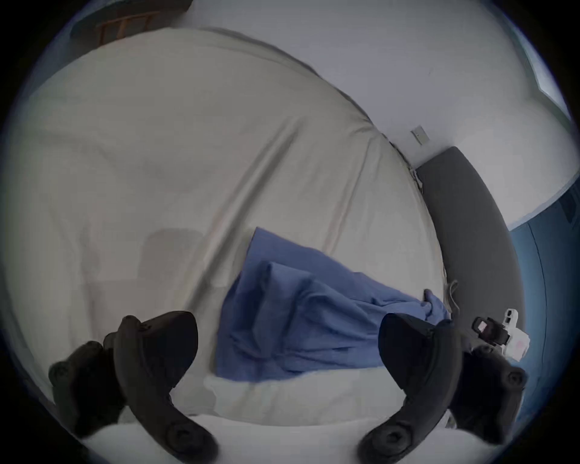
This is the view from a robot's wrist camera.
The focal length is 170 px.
estimated depth of the surface at (275, 200): 212 millimetres
estimated depth of the surface at (367, 233): 288 millimetres
estimated depth of the surface at (335, 90): 869 millimetres
estimated depth of the surface at (206, 92): 240 millimetres
estimated depth of the surface at (249, 168): 213 millimetres
estimated depth of the surface at (209, 215): 162 millimetres
the surface at (424, 289) range from camera: 363 millimetres
